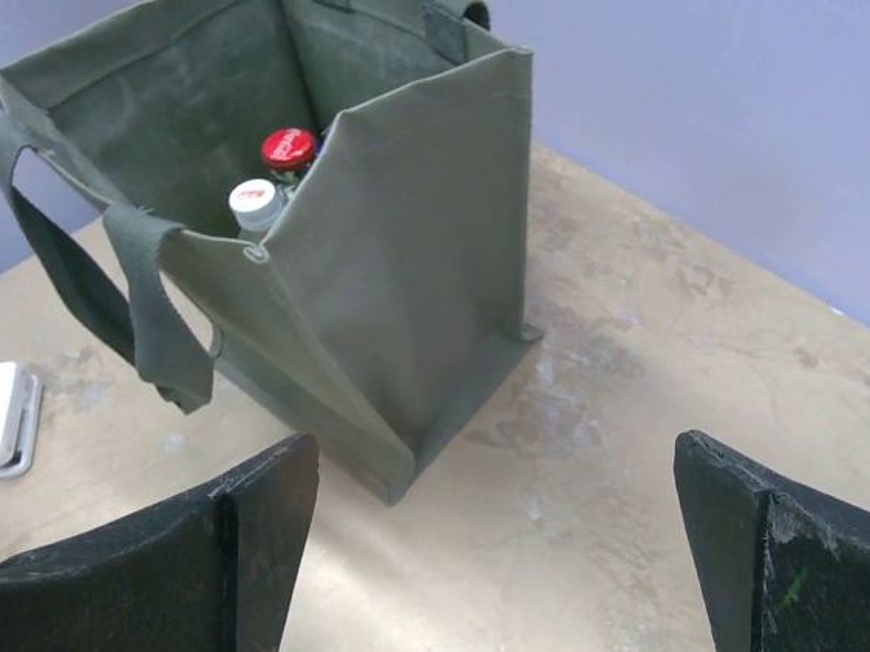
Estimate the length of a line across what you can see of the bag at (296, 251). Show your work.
True span ≈ 29.9 cm
Endpoints: (34, 251), (524, 251)
Apparent span = 524 − 34 = 490 px
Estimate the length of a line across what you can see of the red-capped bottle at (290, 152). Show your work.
True span ≈ 2.9 cm
Endpoints: (270, 173), (311, 133)
Apparent span = √((311 − 270)² + (173 − 133)²) = 57 px
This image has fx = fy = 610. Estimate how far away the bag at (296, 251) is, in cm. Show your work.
Distance = focal length × true span ÷ apparent span = 610 × 29.9 ÷ 490 = 37.2 cm
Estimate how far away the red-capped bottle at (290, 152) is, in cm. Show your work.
Distance = focal length × true span ÷ apparent span = 610 × 2.9 ÷ 57 = 31.0 cm
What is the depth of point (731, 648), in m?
0.114
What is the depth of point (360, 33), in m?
0.414
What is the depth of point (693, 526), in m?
0.135
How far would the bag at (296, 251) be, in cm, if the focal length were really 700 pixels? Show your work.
Distance = focal length × true span ÷ apparent span = 700 × 29.9 ÷ 490 = 42.7 cm
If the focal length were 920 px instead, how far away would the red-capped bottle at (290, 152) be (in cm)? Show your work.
Distance = focal length × true span ÷ apparent span = 920 × 2.9 ÷ 57 = 46.8 cm
